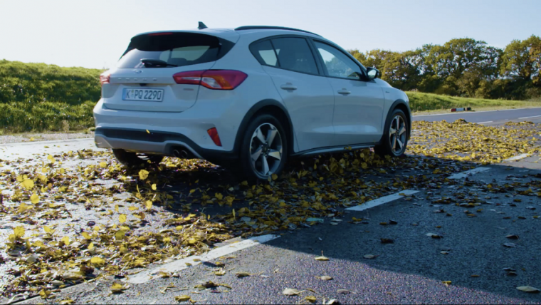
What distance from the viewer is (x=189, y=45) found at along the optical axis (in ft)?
18.7

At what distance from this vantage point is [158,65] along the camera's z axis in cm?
564

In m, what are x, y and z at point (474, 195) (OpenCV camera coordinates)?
(2.22, 0.47, 5.80)

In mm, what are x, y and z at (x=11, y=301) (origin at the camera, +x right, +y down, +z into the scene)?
(-1409, 806, 2896)

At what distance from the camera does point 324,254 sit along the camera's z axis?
12.3 ft

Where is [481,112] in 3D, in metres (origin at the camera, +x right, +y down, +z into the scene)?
(10.14, -1.90, 25.62)

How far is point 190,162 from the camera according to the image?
7.62m

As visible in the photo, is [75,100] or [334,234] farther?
[75,100]

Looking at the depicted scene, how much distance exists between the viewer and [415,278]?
3.27 meters

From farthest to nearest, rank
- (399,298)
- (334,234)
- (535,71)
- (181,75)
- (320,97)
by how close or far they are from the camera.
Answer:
1. (535,71)
2. (320,97)
3. (181,75)
4. (334,234)
5. (399,298)

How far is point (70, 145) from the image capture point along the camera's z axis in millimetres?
9969

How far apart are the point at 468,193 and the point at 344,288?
334 cm

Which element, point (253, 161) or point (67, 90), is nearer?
point (253, 161)

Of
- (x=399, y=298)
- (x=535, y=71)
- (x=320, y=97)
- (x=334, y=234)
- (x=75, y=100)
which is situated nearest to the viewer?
(x=399, y=298)

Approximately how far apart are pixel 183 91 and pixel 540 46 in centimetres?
7988

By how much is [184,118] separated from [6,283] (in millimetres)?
2617

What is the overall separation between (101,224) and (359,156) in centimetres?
486

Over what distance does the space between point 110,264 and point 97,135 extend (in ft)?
9.49

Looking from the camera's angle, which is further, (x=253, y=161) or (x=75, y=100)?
(x=75, y=100)

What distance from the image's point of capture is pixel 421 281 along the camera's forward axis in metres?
3.23

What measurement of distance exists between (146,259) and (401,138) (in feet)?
20.0

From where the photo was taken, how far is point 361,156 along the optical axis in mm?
8141

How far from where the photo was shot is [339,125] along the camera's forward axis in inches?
280
